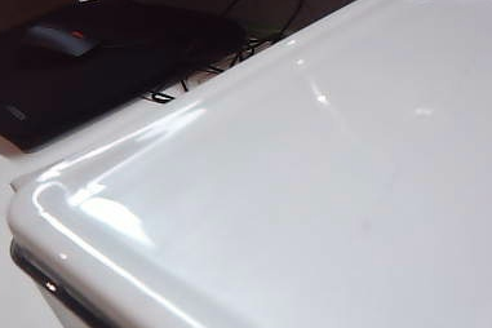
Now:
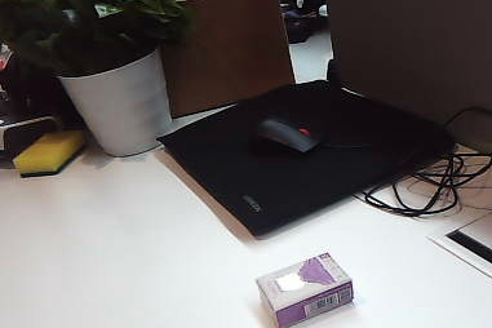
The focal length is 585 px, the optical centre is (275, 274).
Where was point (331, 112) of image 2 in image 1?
[113, 20]
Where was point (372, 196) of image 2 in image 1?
[160, 93]
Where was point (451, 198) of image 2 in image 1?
hidden
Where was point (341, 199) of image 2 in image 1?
[126, 101]
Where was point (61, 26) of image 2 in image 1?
out of view
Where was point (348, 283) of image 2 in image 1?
hidden
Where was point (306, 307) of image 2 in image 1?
hidden
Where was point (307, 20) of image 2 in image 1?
out of view
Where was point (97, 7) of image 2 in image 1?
out of view
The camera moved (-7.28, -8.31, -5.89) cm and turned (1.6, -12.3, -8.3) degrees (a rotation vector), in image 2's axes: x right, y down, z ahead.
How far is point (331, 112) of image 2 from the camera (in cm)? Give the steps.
In image 1: (113, 20)
Lens distortion: small
With the camera's turn undone = (113, 20) rotated by (-1.6, 12.3, 8.3) degrees = (278, 35)
Shift in y = 35 - 112 = -77 px
Pixels from centre = 35 - 274 = -239 px
Depth = (focal length * move down - pixels from centre * move ahead) / shift = (585 * (-8.31) - (-239) * (-5.89)) / (-77) = (-4861.35 - 1407.71) / (-77) = -6269.06 / (-77) = 81.4 cm
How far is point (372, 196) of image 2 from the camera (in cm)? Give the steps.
In image 1: (160, 93)
Lens distortion: small
With the camera's turn undone = (160, 93) rotated by (-1.6, 12.3, 8.3) degrees = (312, 108)
Shift in y = 108 - 196 = -88 px
Pixels from centre = 108 - 274 = -166 px
Depth = (focal length * move down - pixels from centre * move ahead) / shift = (585 * (-8.31) - (-166) * (-5.89)) / (-88) = (-4861.35 - 977.74) / (-88) = -5839.09 / (-88) = 66.4 cm
